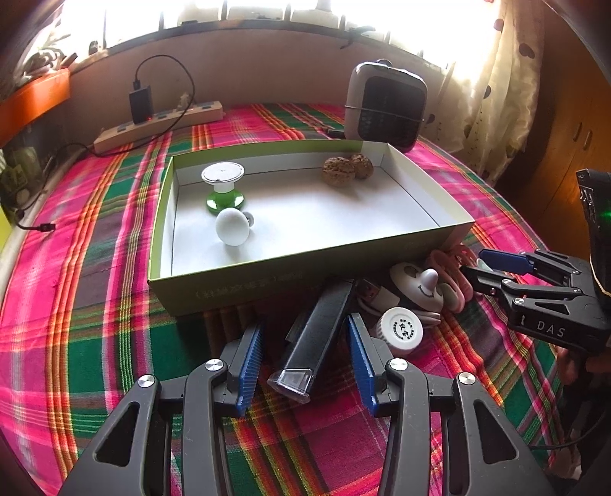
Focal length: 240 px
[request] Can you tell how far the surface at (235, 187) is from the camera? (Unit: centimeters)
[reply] About 21 cm from the camera.
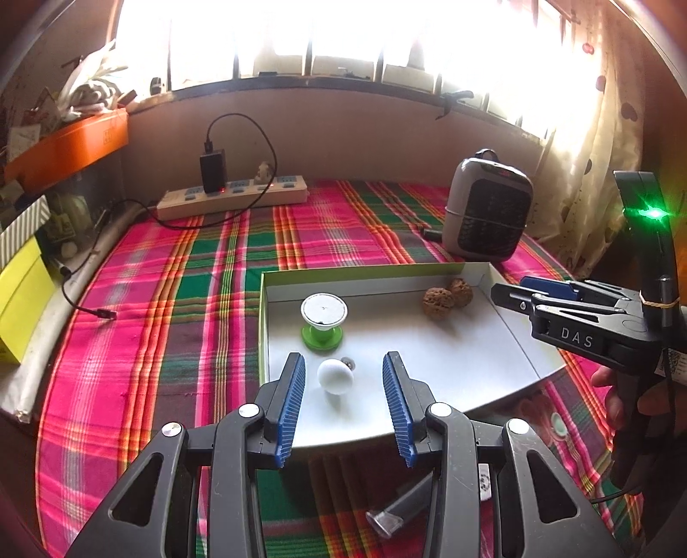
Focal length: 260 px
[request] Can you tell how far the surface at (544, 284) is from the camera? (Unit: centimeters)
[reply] About 18 cm from the camera.
